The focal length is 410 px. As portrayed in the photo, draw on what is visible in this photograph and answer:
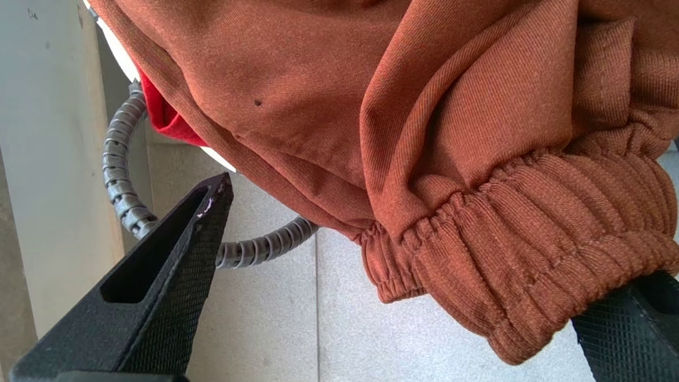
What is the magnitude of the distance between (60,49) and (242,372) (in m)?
0.506

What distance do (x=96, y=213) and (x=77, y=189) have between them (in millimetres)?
38

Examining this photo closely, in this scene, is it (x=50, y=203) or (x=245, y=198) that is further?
(x=245, y=198)

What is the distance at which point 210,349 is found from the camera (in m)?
0.645

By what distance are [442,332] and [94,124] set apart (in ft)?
1.736

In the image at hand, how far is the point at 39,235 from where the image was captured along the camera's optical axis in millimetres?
369

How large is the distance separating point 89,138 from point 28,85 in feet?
0.283

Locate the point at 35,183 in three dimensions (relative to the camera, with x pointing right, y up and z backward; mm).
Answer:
(-267, 7, -364)

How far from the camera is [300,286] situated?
2.012 feet

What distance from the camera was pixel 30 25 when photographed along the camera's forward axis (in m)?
0.363

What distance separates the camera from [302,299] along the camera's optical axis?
61.7 cm

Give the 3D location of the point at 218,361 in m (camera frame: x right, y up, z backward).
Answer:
(-0.193, -0.273, -0.647)

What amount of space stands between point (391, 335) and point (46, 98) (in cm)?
51.6

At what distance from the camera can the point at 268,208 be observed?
1.994 feet

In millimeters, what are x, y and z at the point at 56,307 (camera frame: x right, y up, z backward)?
(-272, -112, -393)

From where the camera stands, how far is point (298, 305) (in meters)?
0.619

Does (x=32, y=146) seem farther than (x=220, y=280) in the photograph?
No

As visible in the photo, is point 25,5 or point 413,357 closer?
point 25,5

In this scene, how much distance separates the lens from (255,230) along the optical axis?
0.616 m

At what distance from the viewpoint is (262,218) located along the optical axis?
0.607 m
